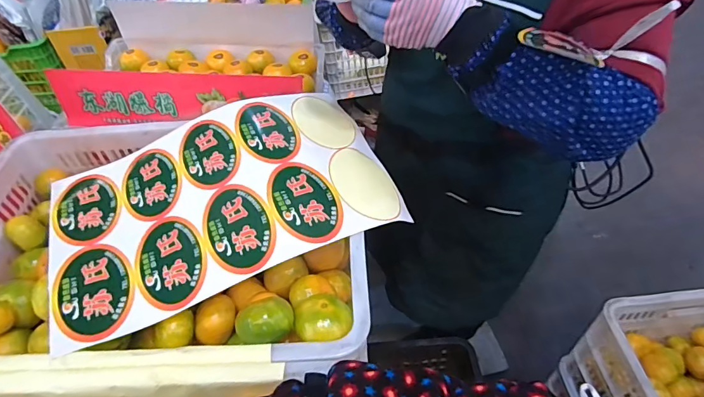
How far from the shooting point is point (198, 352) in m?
0.45

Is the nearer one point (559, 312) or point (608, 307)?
point (608, 307)

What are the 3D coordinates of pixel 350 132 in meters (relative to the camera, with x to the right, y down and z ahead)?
(-0.004, -0.104, 0.678)

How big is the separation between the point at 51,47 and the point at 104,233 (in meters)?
0.87

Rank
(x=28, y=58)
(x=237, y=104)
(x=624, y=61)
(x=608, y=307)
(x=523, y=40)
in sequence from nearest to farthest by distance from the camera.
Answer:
(x=523, y=40)
(x=624, y=61)
(x=237, y=104)
(x=608, y=307)
(x=28, y=58)

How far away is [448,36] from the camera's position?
53.0 cm

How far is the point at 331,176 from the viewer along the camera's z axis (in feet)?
1.98

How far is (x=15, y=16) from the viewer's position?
105.2 centimetres

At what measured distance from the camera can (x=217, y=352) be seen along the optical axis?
17.79 inches

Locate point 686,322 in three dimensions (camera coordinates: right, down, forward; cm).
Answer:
(73.5, 27.3, 99.7)

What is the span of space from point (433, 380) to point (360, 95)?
3.784 feet

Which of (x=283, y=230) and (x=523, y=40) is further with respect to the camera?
(x=283, y=230)

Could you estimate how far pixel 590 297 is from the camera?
1.49 metres

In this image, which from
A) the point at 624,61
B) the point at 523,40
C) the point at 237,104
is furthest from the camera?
the point at 237,104

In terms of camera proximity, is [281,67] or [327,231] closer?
[327,231]

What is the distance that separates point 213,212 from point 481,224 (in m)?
0.48

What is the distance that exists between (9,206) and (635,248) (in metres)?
1.95

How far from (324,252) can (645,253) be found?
156.7 centimetres

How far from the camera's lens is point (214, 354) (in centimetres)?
45.0

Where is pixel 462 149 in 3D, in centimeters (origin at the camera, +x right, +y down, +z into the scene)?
(18.5, -8.3, 74.1)

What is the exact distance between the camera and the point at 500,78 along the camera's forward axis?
0.51 metres

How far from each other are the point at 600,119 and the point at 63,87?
846 millimetres

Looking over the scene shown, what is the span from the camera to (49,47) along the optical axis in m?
1.12
